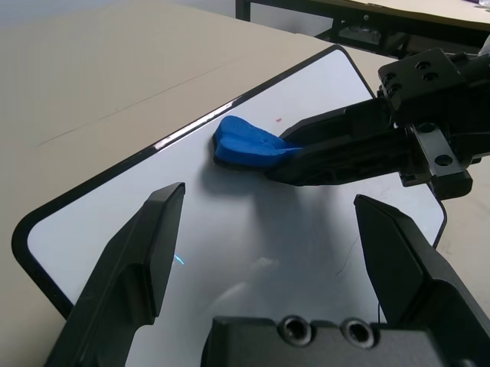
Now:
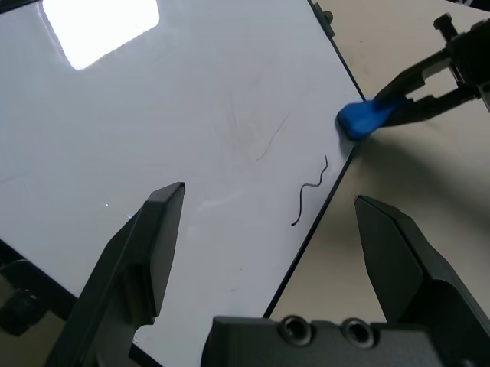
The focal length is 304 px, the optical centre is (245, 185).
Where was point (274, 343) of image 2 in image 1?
on the gripper
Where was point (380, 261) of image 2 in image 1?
on the gripper
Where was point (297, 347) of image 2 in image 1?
on the gripper
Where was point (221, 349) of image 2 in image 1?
on the gripper
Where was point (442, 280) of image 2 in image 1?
on the gripper
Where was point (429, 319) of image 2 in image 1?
on the gripper
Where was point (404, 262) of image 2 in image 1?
on the gripper
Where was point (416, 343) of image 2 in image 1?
on the gripper
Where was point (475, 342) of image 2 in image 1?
on the gripper
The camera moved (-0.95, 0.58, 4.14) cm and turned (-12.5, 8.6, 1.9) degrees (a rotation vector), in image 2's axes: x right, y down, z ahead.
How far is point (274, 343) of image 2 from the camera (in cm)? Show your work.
Match in image 1: it moves with the camera, so can't triangulate
Estimated depth ≈ 5.6 cm
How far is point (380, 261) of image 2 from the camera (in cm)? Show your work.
Match in image 1: it moves with the camera, so can't triangulate
Estimated depth ≈ 10.2 cm
